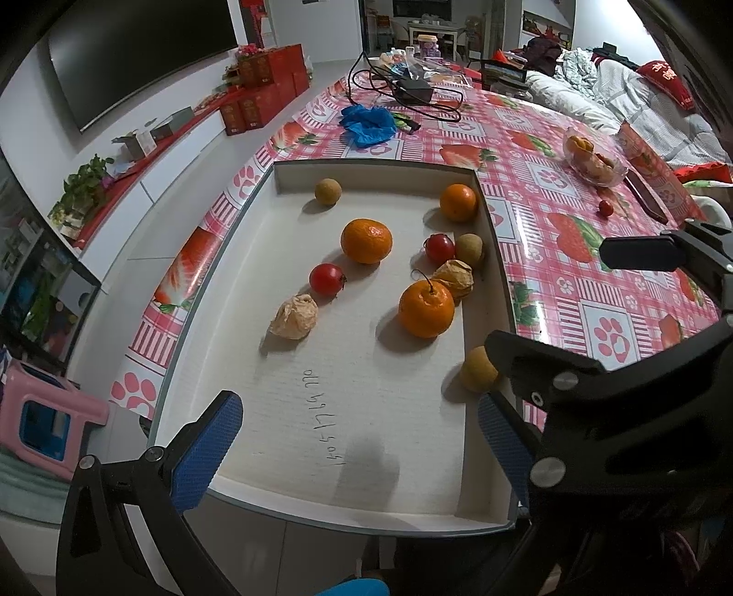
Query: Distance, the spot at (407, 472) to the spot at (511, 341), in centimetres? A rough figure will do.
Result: 10 cm
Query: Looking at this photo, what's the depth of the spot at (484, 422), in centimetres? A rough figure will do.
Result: 10 cm
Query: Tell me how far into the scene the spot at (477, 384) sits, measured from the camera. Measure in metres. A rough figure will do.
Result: 0.15 m
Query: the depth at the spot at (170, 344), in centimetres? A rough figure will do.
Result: 18 cm
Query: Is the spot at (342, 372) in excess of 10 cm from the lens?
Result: Yes
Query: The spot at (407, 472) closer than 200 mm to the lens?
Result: Yes
